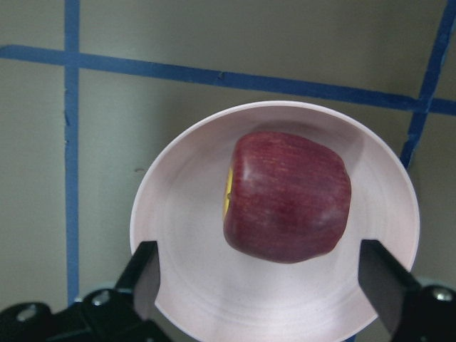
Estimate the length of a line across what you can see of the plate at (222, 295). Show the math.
Actual size ≈ 19.0 cm
Edges: (131, 221), (418, 221)
Size in the image = 418 − 131 = 287 px
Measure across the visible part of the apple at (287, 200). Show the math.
Actual size ≈ 7.1 cm
Edges: (277, 261), (298, 135)
Size in the image = √((298 − 277)² + (261 − 135)²) = 128 px
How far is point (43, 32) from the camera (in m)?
0.216
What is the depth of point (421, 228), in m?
0.251
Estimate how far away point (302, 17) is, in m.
0.209
